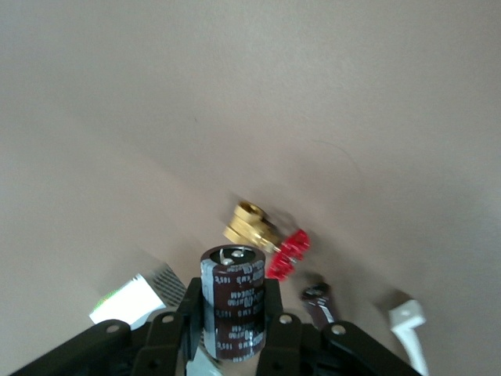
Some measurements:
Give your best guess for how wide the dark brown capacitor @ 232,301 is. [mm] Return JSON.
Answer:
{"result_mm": 27}
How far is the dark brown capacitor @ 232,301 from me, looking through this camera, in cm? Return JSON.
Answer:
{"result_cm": 13.1}
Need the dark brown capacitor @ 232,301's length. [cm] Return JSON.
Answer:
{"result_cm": 5.2}
